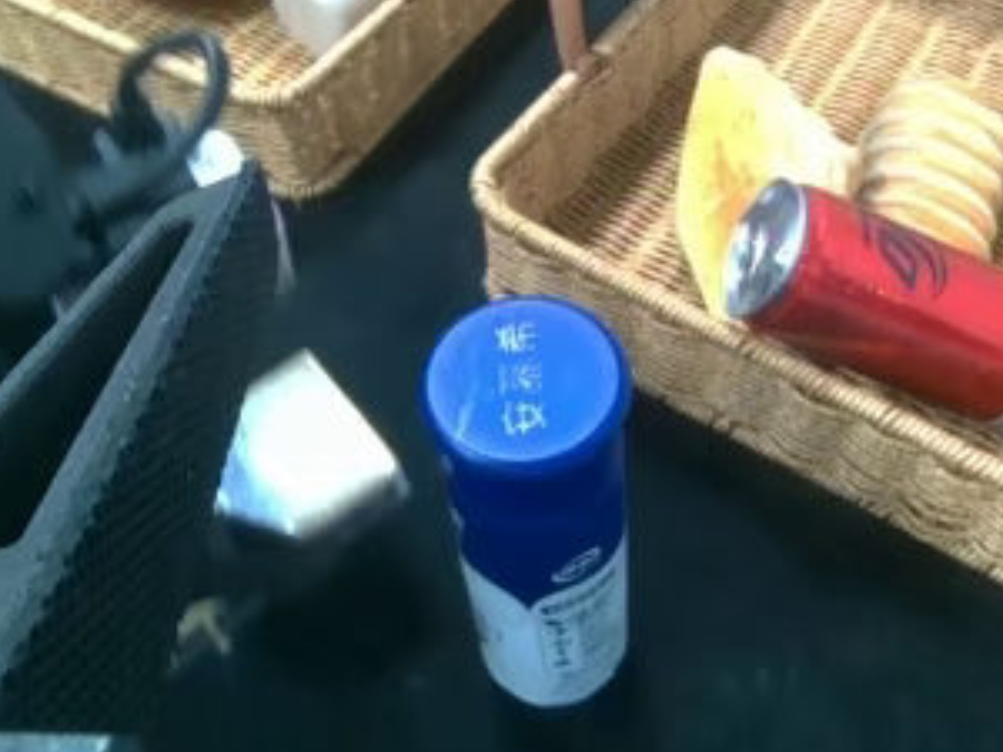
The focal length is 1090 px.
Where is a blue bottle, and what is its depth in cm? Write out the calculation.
Pixel: (539, 486)
Endpoints: (449, 501), (623, 501)
Span in the image = 623 − 449 = 174 px
Real span ≈ 4.3 cm
Depth = focal length × real span ÷ span in the image = 1090 × 4.3 ÷ 174 = 26.9 cm
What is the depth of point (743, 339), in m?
0.387
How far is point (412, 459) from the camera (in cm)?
43.3
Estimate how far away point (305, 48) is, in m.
0.576
